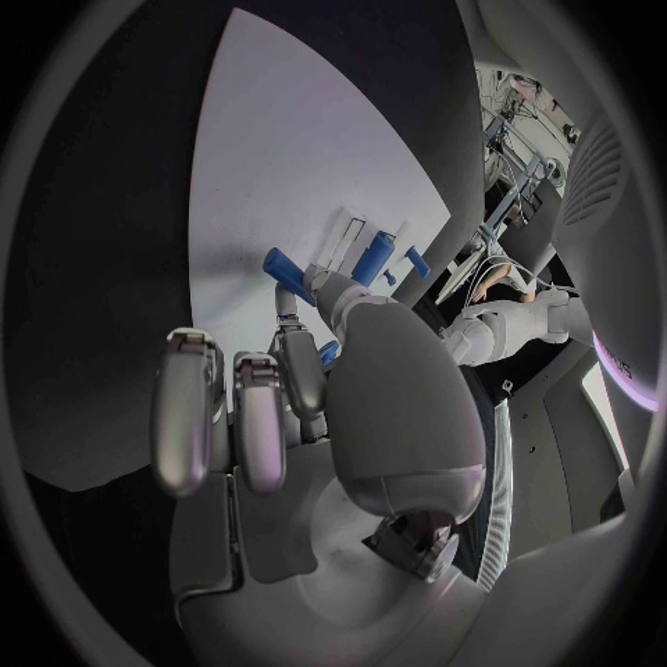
please estimate depth for the point at column 482, row 406
In m, please.
=> around 1.971 metres
distance camera the point at column 207, row 243
In m, please.
=> around 0.093 metres
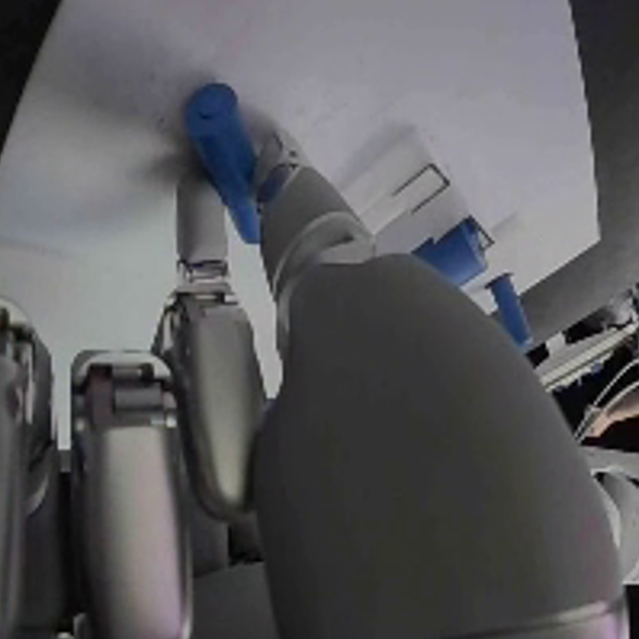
please estimate depth for the point at column 605, row 162
In m, please.
=> around 0.220 metres
distance camera the point at column 402, row 165
In m, please.
=> around 0.146 metres
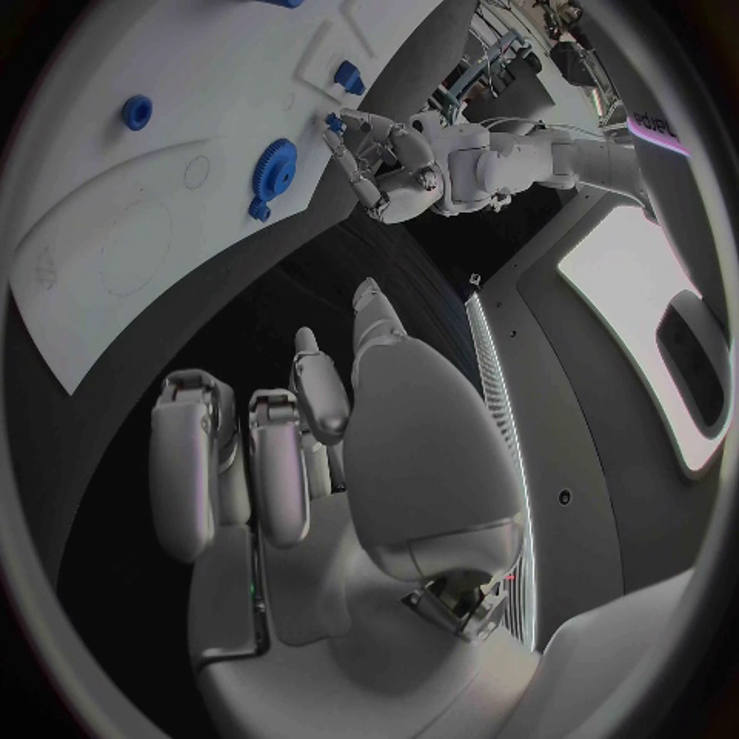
please estimate depth for the point at column 305, row 225
In m, please.
=> around 0.412 metres
distance camera the point at column 265, row 183
In m, please.
=> around 0.166 metres
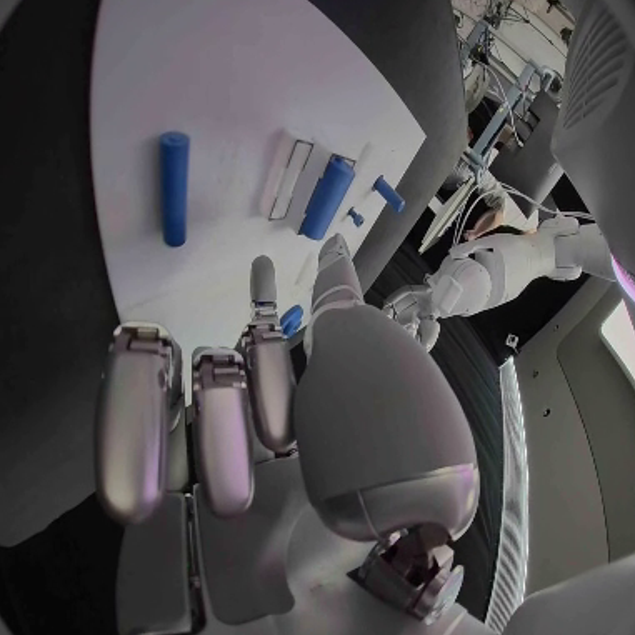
please estimate depth for the point at column 405, row 184
In m, please.
=> around 0.371 metres
distance camera the point at column 220, row 199
In m, please.
=> around 0.130 metres
